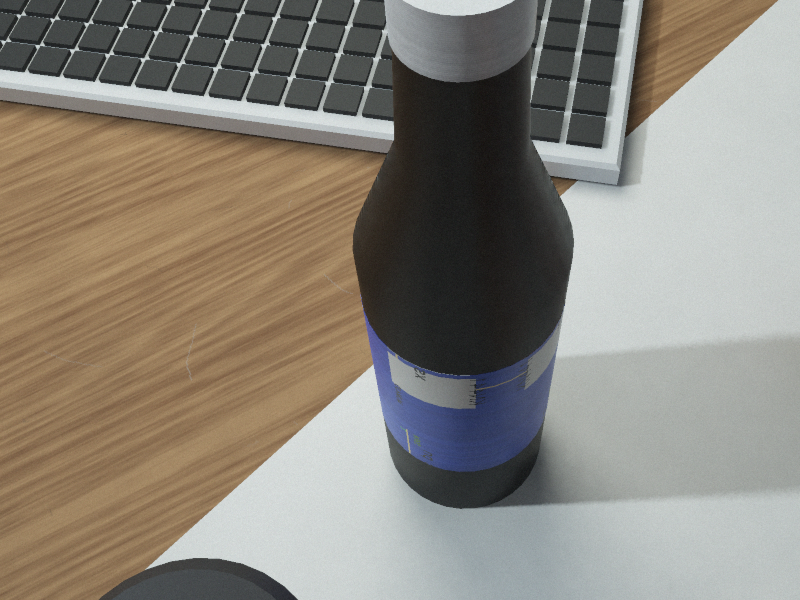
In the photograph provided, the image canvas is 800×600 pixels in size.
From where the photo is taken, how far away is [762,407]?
0.376 metres

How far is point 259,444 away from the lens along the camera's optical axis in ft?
1.250

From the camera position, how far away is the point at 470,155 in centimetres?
20.5

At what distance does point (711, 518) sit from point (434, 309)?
176 millimetres

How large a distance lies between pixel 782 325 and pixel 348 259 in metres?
0.185

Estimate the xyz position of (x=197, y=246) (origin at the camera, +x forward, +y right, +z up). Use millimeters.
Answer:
(432, -92, 24)

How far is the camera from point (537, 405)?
1.008 feet

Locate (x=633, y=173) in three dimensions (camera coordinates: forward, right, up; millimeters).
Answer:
(438, 107, 58)

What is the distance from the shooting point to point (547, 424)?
14.86 inches

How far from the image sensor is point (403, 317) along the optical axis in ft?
0.807

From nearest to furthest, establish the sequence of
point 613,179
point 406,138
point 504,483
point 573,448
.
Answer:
point 406,138 < point 504,483 < point 573,448 < point 613,179

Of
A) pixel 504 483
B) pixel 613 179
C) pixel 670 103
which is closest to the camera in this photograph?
pixel 504 483

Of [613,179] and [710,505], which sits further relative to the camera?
[613,179]

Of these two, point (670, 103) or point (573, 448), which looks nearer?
point (573, 448)

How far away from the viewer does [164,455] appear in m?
0.381

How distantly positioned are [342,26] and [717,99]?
0.610ft

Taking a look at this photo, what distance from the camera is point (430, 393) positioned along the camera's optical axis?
0.278 meters

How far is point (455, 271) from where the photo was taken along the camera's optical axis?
231 mm

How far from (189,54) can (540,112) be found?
175 mm

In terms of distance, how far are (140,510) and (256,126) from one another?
188 millimetres

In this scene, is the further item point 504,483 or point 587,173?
point 587,173

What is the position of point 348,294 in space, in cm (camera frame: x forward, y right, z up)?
(41.4, -2.2, 0.2)

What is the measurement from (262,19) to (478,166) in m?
0.306
